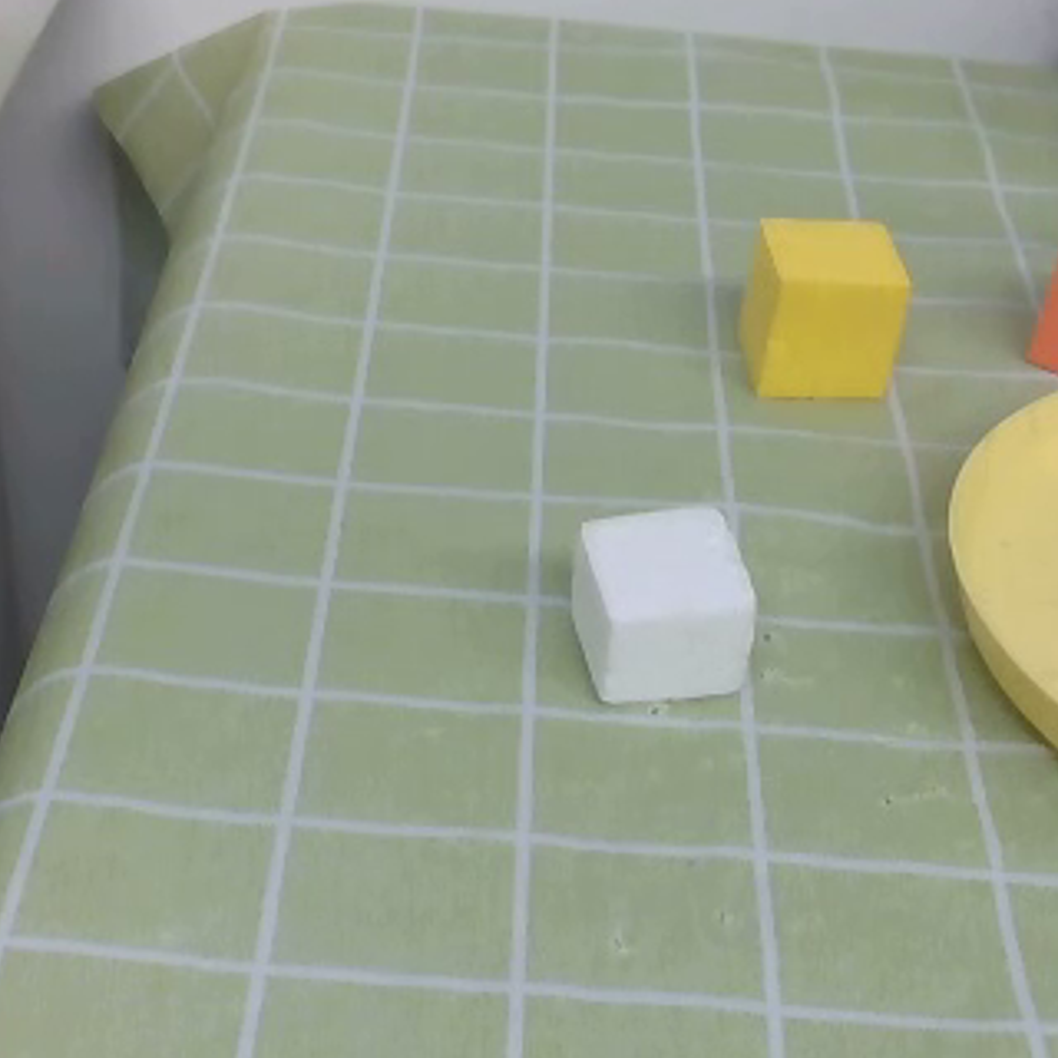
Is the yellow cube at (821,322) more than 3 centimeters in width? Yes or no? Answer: yes
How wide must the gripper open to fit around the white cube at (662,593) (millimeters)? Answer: 41
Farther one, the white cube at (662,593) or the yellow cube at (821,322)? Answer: yellow cube
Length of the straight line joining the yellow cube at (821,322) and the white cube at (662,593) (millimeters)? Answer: 148
